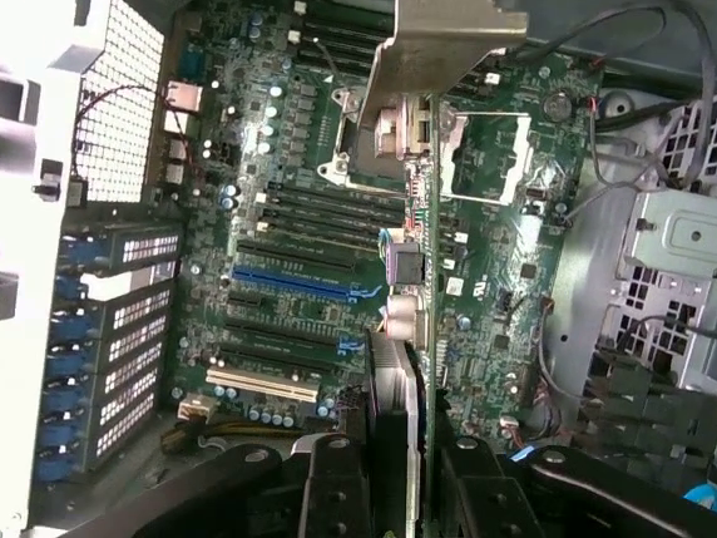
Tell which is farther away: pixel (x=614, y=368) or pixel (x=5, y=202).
pixel (x=5, y=202)
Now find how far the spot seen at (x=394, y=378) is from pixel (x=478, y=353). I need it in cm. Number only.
27.0
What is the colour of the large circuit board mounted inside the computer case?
Green
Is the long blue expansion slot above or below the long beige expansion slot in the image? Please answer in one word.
Above
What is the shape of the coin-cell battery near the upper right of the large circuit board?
The coin-cell battery is round.
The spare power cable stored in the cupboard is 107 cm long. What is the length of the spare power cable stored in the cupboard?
The spare power cable is 107 cm long.
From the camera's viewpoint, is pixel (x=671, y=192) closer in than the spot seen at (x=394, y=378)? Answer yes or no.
no
